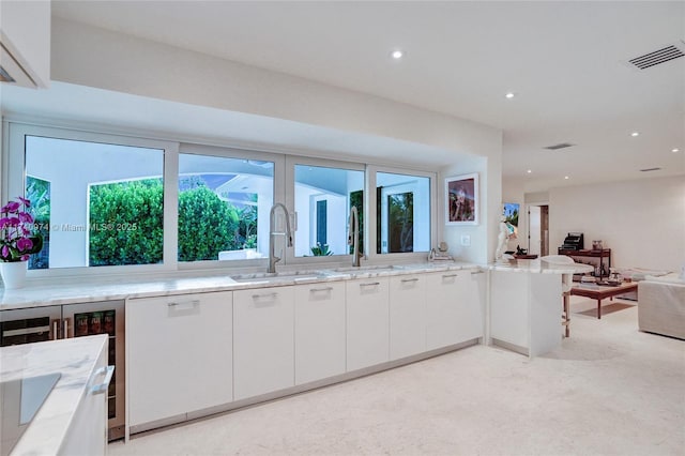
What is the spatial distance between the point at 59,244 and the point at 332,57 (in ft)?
7.25

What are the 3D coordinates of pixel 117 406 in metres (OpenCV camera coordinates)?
(-1.31, 1.04, 2.04)

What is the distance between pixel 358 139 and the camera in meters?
3.01

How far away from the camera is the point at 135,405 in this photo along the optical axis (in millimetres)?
2047

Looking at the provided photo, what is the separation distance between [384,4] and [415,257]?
2.81m

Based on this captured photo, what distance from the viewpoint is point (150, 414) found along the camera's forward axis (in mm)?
2084

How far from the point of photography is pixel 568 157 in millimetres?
5590

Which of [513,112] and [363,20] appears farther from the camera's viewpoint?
[513,112]

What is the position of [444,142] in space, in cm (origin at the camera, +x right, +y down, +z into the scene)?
(100, -83, 343)

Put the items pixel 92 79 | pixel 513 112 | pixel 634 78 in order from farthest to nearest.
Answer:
pixel 513 112
pixel 634 78
pixel 92 79

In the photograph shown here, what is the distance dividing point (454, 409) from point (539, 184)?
804 cm

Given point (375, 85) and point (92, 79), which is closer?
point (92, 79)

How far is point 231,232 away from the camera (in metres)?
3.02

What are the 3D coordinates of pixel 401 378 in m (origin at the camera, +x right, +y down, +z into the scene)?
(0.49, 1.24, 2.91)

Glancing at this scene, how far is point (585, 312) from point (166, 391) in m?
5.62

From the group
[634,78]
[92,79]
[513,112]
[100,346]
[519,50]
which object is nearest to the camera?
[100,346]

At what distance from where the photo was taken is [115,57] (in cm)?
199

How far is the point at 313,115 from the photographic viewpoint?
8.62 feet

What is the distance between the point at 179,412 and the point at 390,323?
170 centimetres

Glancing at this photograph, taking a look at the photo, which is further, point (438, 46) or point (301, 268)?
point (301, 268)

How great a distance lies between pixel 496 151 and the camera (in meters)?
3.87

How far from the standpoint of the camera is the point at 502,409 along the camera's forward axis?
2389mm

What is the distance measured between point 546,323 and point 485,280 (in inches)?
27.0
